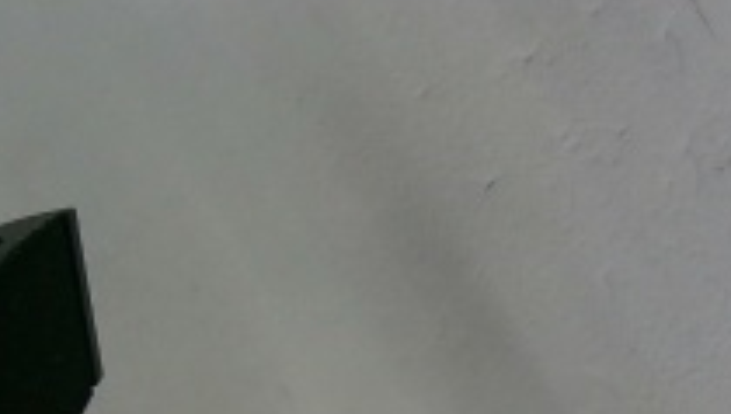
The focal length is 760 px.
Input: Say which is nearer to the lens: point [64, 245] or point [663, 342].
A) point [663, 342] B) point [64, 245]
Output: B) point [64, 245]
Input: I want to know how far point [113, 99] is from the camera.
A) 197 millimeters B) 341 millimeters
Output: A) 197 millimeters
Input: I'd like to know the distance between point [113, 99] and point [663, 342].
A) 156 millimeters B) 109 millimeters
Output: A) 156 millimeters
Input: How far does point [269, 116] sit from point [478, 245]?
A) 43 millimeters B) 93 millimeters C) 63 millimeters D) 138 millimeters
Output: C) 63 millimeters
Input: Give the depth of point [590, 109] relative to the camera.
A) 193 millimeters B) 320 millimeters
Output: A) 193 millimeters
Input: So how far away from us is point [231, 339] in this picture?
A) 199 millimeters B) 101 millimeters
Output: A) 199 millimeters
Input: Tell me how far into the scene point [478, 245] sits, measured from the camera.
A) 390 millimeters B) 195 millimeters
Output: B) 195 millimeters
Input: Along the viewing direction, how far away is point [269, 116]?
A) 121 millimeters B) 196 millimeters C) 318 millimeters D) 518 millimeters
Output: B) 196 millimeters
